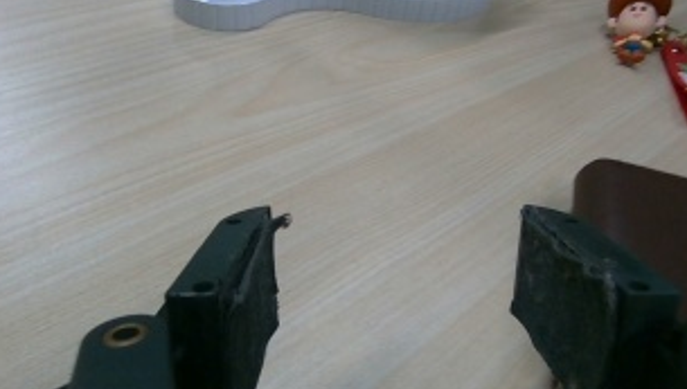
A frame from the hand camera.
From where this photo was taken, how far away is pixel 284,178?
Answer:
0.201 m
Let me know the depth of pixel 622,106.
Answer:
0.285 m
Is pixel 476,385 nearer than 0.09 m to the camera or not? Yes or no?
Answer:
No
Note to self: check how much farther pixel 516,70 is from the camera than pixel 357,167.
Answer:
0.084 m
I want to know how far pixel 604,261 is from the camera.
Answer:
0.075 m
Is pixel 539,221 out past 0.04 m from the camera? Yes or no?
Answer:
Yes
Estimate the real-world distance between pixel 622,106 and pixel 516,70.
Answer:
0.065 m
